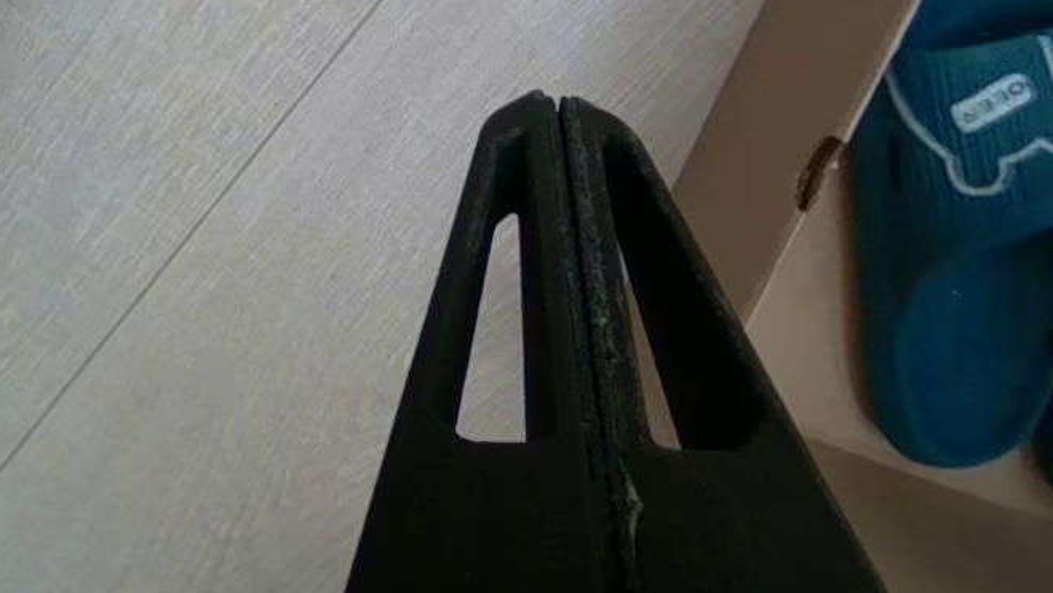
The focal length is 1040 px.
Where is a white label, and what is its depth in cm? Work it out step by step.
Position in the image: (1009, 93)
Edge pixels: (953, 122), (1031, 83)
Apparent size = √((1031 − 953)² + (122 − 83)²) = 87 px
Physical size ≈ 3.4 cm
Depth = focal length × physical size / apparent size = 1040 × 3.4 / 87 = 40.6 cm
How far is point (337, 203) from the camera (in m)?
0.503
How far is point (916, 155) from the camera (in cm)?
44.5
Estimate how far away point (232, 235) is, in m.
0.505
